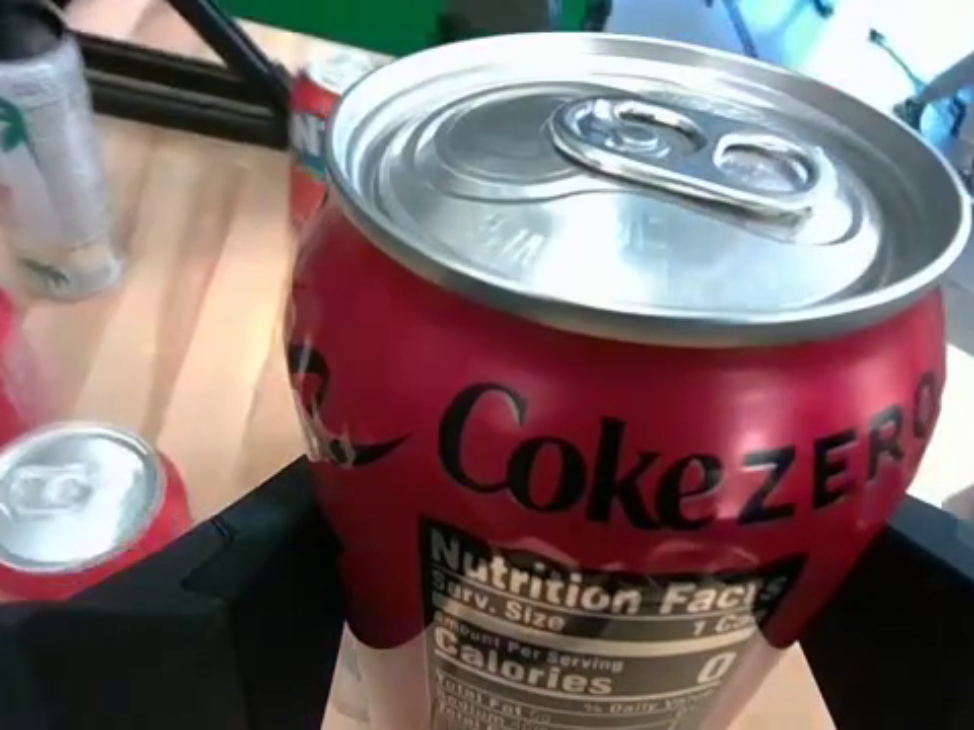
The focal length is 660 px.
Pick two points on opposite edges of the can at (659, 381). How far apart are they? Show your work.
Actual size ≈ 6.8 cm
Opposite edges: (291, 381), (944, 381)
Size in pixels = 944 − 291 = 653 px
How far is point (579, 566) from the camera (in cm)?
6.1
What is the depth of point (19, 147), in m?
0.31
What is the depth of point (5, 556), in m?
0.20
